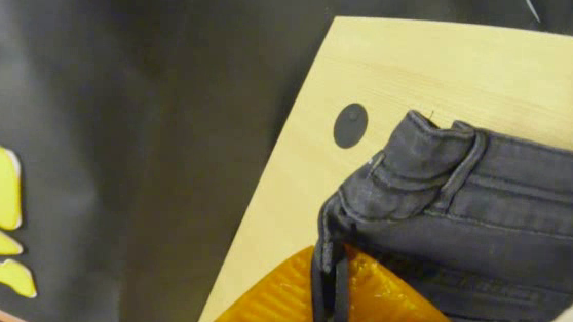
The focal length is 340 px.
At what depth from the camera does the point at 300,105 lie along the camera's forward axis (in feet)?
1.621

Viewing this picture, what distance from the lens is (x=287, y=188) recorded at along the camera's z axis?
0.473m

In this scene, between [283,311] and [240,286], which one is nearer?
[283,311]

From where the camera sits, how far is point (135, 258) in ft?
1.556

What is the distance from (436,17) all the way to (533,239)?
18.60 inches

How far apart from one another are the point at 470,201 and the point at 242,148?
1.240 ft

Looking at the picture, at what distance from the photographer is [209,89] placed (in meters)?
0.420

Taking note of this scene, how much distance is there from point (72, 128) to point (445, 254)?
40.5 cm

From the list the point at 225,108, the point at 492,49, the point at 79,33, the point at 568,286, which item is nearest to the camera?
the point at 568,286

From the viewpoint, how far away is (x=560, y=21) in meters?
0.525

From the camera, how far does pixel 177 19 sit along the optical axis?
1.156 feet

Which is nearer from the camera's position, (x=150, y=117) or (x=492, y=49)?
(x=492, y=49)

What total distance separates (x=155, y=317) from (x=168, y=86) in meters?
0.510

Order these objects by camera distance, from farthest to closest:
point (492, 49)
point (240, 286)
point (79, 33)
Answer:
point (240, 286) → point (79, 33) → point (492, 49)

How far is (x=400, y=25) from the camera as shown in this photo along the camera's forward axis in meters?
0.341

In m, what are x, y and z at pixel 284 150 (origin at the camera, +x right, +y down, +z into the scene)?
(-0.002, -0.018, 0.501)

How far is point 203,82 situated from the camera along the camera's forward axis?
409 mm

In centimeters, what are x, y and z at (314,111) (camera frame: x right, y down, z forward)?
(3.9, -7.9, 45.4)

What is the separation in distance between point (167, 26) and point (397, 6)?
349mm

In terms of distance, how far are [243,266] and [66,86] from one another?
0.407 metres

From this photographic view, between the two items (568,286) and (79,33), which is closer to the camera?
(568,286)

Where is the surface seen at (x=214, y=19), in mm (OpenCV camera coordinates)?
(-98, -199, 376)

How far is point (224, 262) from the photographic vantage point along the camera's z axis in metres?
0.588
